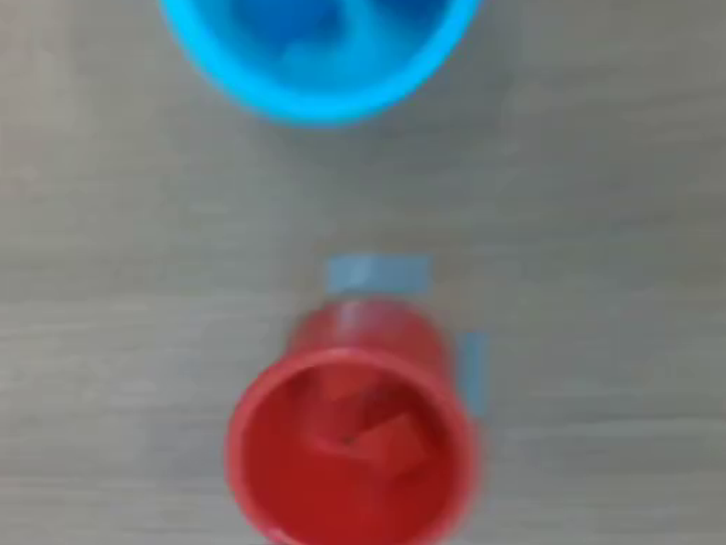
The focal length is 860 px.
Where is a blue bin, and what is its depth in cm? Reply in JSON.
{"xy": [320, 23], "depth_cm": 32.0}
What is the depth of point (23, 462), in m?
0.420
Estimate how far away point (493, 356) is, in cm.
37.9
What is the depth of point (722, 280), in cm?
35.8
